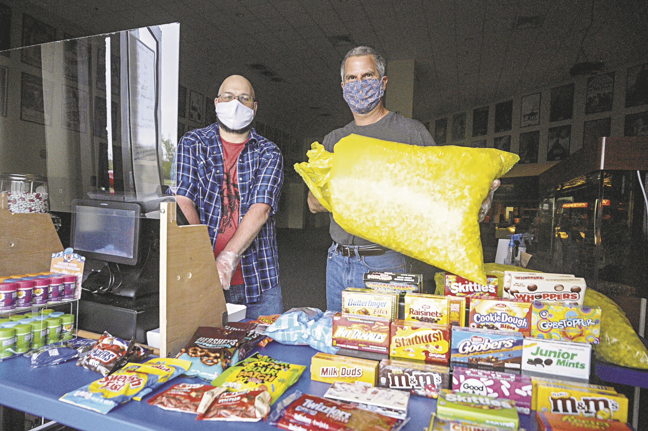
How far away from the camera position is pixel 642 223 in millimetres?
1398

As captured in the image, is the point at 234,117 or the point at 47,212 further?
the point at 234,117

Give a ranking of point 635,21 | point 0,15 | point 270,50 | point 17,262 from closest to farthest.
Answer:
point 17,262 < point 0,15 < point 635,21 < point 270,50

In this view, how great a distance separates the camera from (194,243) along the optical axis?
39.5 inches

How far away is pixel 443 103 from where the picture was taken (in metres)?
6.81

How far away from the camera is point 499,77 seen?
221 inches

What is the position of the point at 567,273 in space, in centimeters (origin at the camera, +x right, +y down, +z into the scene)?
(112, 26, 171)

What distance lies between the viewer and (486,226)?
645 cm

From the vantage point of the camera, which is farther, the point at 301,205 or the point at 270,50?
the point at 301,205

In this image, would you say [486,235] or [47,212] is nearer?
[47,212]

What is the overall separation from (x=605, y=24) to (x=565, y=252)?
141 inches

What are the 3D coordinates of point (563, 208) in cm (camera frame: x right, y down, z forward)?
(130, -4, 202)

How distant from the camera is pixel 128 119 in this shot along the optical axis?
1050 mm

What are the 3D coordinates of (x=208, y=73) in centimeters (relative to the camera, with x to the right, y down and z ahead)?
(-175, -215, 562)

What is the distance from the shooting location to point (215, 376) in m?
0.82

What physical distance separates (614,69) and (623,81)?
23 cm

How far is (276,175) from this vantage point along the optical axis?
1.69m

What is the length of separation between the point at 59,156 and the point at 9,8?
287 centimetres

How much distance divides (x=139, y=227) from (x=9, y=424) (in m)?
0.88

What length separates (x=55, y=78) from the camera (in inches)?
52.9

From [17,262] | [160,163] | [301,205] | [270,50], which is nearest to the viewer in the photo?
[160,163]

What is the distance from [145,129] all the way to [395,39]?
4.28 metres

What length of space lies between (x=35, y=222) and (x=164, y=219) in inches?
28.2
